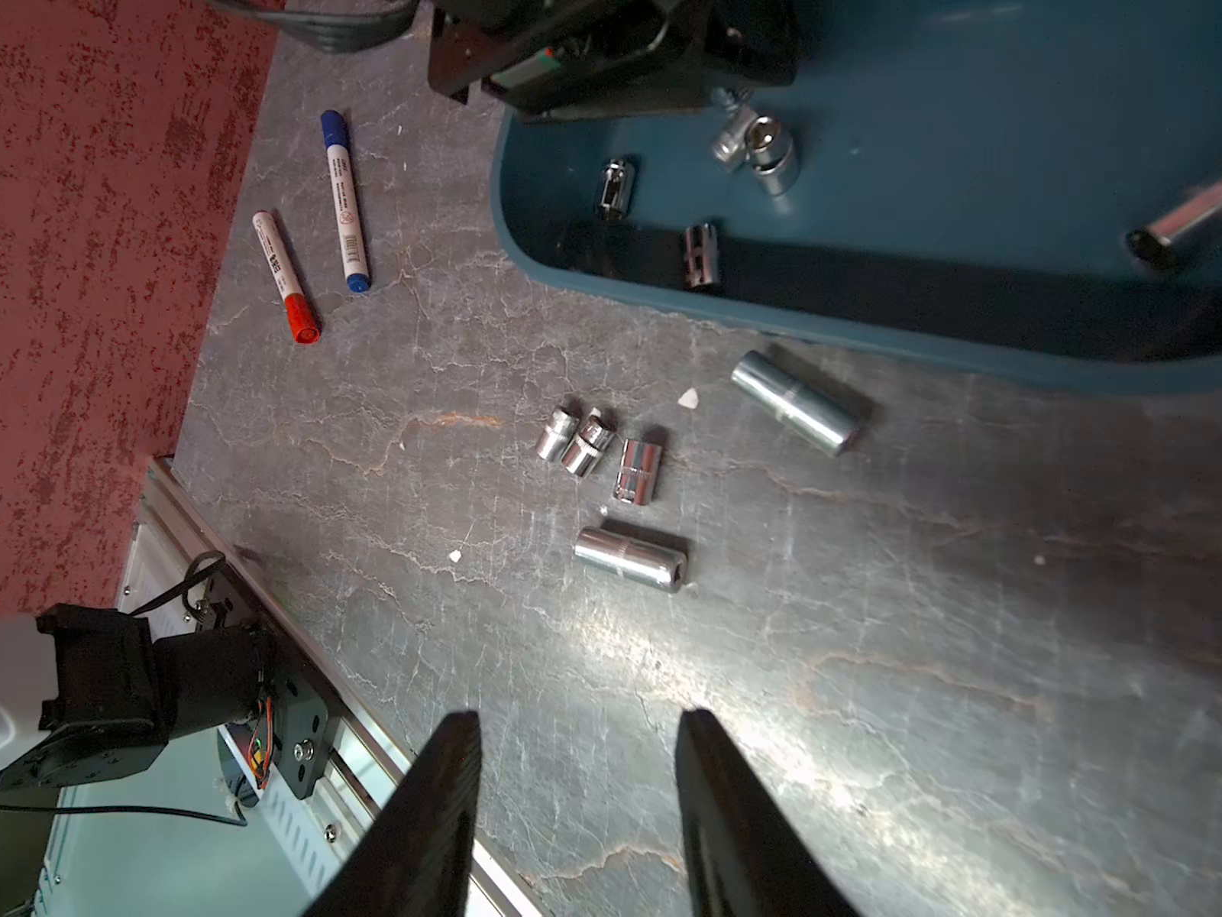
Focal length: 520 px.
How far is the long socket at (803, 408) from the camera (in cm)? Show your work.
True size ≈ 4.8 cm
Endpoints: (737, 364), (852, 441)
Apparent size = √((852 - 737)² + (441 - 364)²) = 138 px
Distance = focal length · true size / apparent size = 520 · 4.8 / 138 = 18.1 cm
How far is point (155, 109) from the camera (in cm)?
48.5
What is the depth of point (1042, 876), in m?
0.153
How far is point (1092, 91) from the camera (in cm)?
15.9
